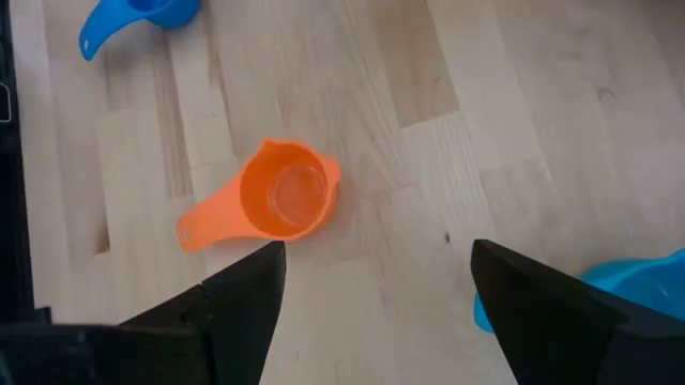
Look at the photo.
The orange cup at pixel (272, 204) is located 18.6 cm from the end effector's fingertips.
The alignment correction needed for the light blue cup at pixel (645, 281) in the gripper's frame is 18.1 cm right and 7.3 cm down.
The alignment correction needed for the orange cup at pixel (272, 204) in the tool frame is 7.0 cm left and 5.1 cm down.
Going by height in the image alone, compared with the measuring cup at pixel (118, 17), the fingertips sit lower.
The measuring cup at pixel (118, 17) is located 33.7 cm from the end effector's fingertips.
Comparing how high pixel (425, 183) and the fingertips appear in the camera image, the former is higher.
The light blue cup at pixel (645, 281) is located 21.5 cm from the end effector's fingertips.
